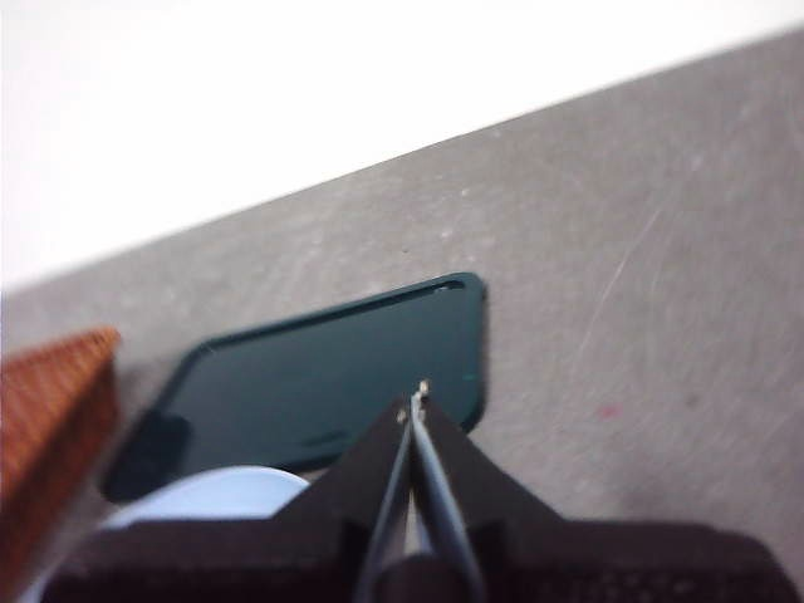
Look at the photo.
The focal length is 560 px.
Prompt: In a straight line, how far is the plate at (214, 494) from the fingertips?
(A) 41.2 in (B) 19.3 in (C) 4.3 in (D) 9.1 in
Response: D

Prompt: I want to know the distance between the gripper fingertips and the black tray at (327, 376).
(A) 4.8 in (B) 10.5 in
Response: B

